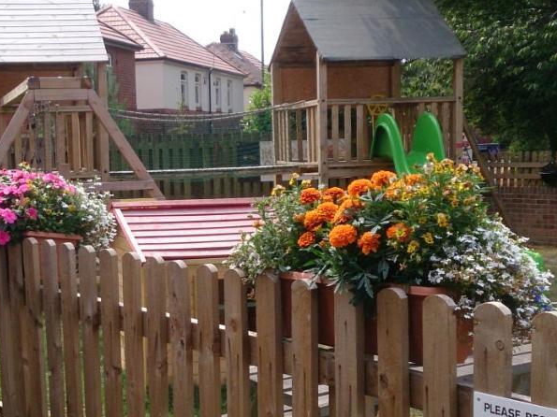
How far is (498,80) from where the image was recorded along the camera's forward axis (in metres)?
26.1

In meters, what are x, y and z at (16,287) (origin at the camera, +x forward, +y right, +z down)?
(4.45, -1.21, 0.37)

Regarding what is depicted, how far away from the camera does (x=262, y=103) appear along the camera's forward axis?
41115 millimetres

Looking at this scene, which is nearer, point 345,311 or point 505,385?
point 505,385

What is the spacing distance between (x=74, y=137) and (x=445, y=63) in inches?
622

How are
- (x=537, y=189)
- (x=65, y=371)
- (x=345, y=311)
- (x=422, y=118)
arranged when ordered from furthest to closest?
(x=537, y=189), (x=422, y=118), (x=65, y=371), (x=345, y=311)

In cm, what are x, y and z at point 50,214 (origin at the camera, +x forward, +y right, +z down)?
(557, -132, 3)

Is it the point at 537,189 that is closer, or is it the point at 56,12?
the point at 56,12

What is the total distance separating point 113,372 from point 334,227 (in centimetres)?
139

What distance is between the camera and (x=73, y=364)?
4.06 meters

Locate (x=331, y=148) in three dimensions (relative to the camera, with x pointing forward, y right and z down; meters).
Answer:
(13.97, 0.75, -0.85)

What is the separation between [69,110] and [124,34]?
1287 inches

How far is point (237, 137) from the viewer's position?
23338 mm

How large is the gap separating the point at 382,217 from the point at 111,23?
44.0 metres

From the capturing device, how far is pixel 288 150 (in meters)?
15.4

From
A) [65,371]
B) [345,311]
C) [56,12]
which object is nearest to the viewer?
[345,311]

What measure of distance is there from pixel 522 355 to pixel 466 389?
1.84m

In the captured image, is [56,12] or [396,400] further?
[56,12]

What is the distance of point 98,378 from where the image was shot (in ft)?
12.8

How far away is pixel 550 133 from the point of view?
27318mm

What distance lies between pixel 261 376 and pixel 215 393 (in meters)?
0.29

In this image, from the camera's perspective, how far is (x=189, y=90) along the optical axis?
49.5 meters

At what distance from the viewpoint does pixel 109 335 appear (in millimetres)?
3793
